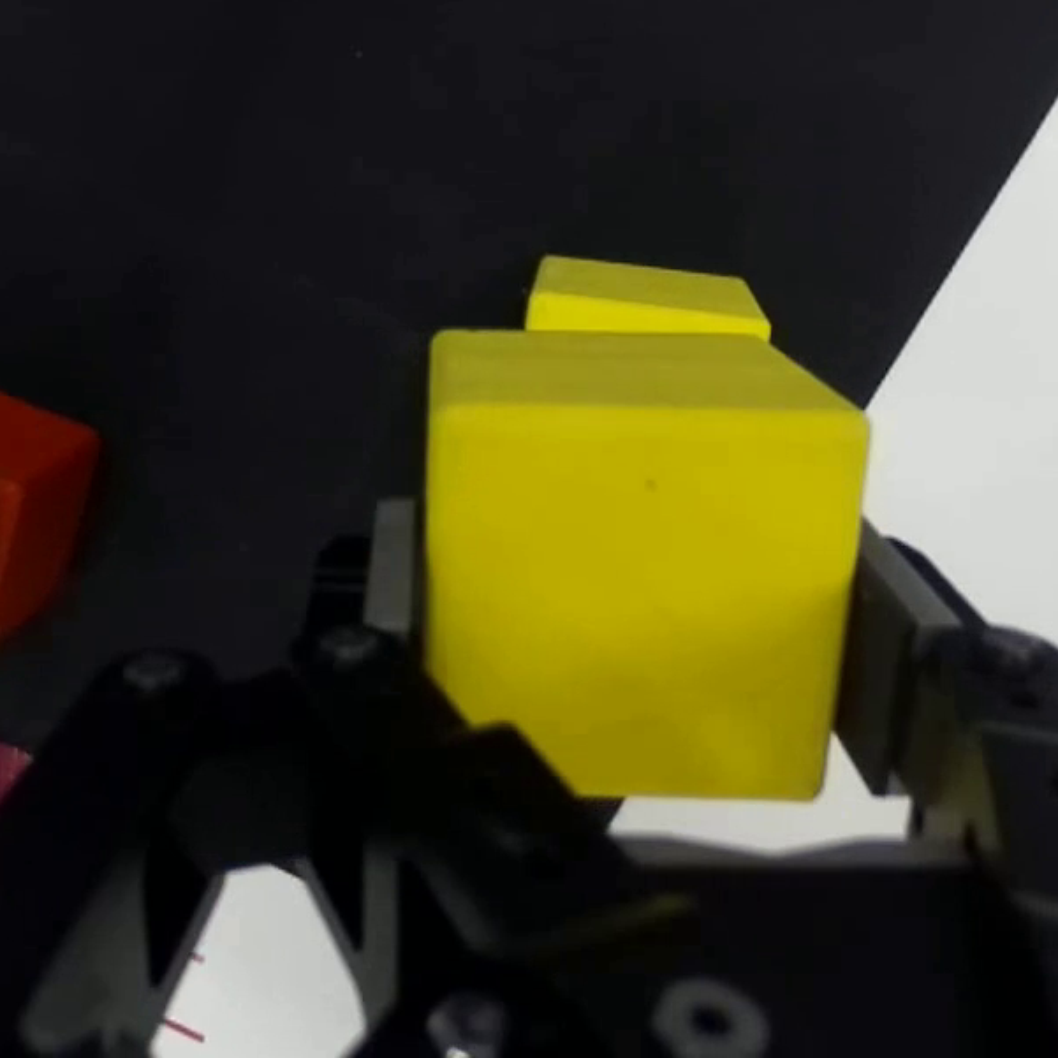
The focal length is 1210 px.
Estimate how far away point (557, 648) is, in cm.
14.9
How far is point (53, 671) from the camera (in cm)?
36.1
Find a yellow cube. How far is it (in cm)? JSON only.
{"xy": [645, 456], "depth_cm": 14.1}
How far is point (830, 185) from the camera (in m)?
0.281
